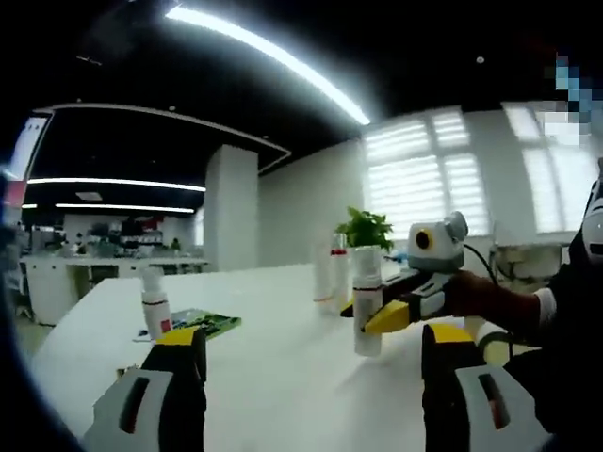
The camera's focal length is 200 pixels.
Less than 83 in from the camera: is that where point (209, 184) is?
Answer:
No
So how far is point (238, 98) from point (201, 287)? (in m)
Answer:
2.538 m
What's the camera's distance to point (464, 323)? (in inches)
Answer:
9.7 in
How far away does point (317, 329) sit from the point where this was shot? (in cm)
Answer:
31.4 cm
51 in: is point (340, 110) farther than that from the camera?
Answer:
Yes
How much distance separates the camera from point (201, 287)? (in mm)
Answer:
622 mm
